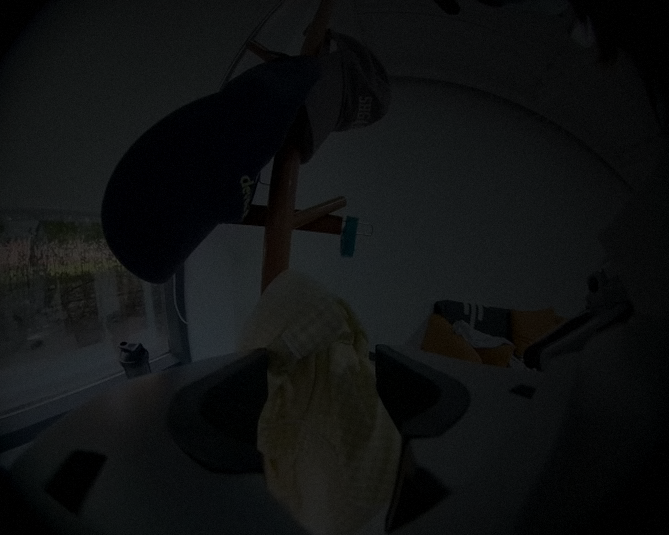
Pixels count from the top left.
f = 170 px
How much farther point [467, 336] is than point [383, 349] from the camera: 65 cm.
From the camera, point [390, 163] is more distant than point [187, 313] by 77 cm.
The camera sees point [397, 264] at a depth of 121 cm.
